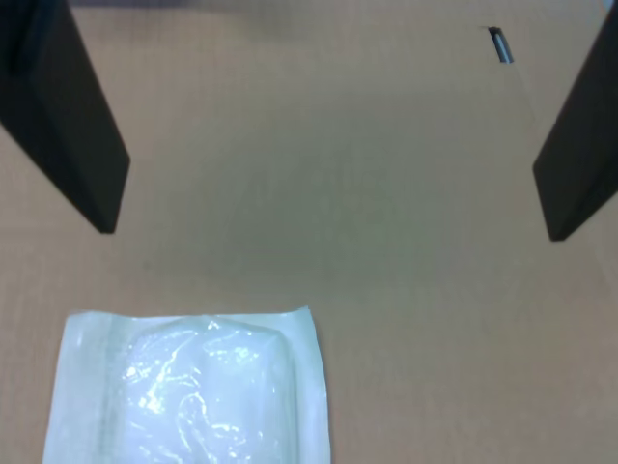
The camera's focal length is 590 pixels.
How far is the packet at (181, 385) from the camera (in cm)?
19.4
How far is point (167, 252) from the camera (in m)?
0.230
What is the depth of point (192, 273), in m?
0.227
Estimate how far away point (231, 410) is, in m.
0.178
